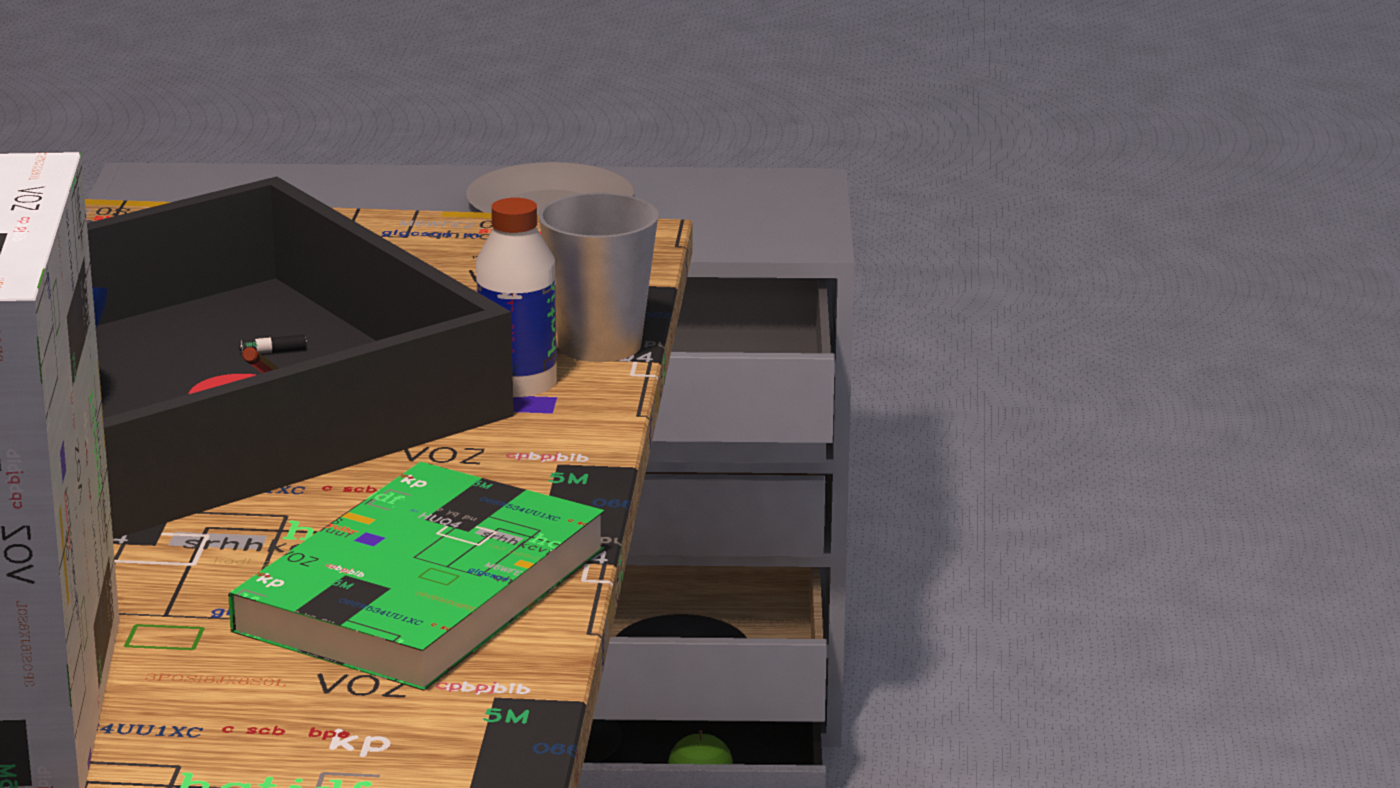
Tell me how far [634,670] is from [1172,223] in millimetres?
1795

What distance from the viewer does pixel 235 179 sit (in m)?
3.325

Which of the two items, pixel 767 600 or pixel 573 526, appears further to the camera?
pixel 767 600

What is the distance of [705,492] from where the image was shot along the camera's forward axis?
322.3cm

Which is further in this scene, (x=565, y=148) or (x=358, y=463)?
(x=565, y=148)

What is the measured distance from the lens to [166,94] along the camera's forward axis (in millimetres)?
5171

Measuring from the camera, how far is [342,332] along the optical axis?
87.47 inches

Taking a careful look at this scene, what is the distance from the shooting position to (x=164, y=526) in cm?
196.4

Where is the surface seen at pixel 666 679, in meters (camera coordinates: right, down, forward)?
(-0.033, 0.280, 3.148)

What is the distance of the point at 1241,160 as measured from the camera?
492.2 cm

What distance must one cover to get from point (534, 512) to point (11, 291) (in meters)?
0.451

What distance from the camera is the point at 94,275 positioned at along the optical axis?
2.215m

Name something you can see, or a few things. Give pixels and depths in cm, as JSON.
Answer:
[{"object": "cup", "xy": [600, 272], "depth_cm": 214.8}, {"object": "battery", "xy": [275, 344], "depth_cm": 218.4}]

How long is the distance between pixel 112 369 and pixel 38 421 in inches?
23.20

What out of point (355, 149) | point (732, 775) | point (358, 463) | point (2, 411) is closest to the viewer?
point (2, 411)

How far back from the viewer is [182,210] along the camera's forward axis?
224.0cm

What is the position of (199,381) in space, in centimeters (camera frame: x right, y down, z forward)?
(-33.5, -0.8, 214.8)

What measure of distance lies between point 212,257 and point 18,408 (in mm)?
700
